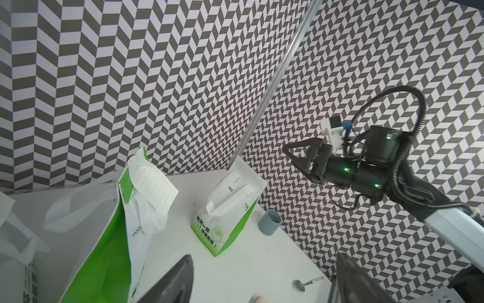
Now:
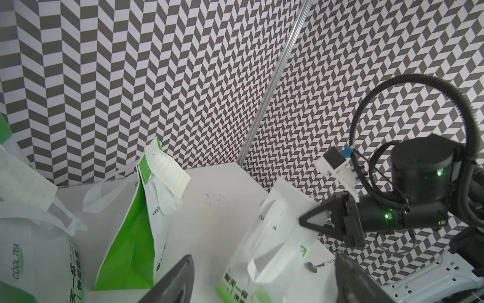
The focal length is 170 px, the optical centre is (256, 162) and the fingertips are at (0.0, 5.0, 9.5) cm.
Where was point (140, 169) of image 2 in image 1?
[121, 186]
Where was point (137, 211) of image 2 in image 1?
[114, 231]
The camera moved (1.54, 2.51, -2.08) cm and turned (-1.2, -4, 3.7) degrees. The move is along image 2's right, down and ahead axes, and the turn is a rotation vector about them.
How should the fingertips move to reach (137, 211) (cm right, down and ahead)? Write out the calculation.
Match in image 1: (114, 231)
Lens distortion: small
Without the rotation = (114, 231) rotated by (1.2, 4, -3.7) degrees = (138, 232)
Shift in y = 232 - 211 = 21 px
Pixels from centre = 232 - 162 = 70 px
Depth = (focal length × move down - pixels from centre × move ahead) / shift = (170 × 2.51 - 70 × (-2.08)) / 21 = (426.7 - (-145.6)) / 21 = 572.3 / 21 = 27.3 cm
Right of the camera ≈ -19.3 cm
Down from the camera ≈ 7.4 cm
Offset = (right, down, depth) - fingertips = (-19.3, 7.4, 27.3) - (0.0, 5.0, 9.5) = (-19.3, 2.4, 17.8) cm
Between the fingers? no
